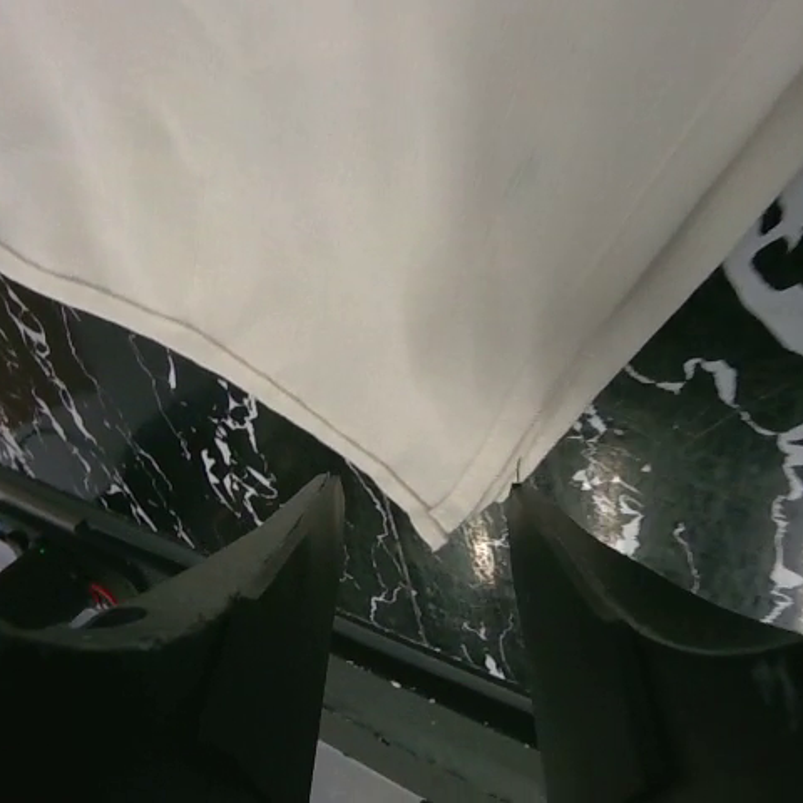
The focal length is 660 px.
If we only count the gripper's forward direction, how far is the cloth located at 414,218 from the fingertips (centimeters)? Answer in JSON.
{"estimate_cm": 5.3}
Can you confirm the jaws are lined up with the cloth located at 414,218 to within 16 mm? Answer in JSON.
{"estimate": false}
